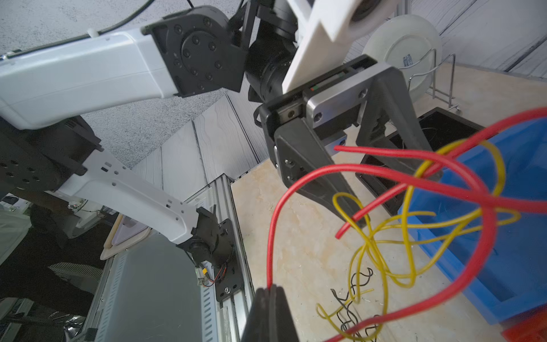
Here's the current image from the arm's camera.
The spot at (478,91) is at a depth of 42.1 cm.
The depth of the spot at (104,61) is 17.2 cm.
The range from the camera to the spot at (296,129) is 13.6 cm.
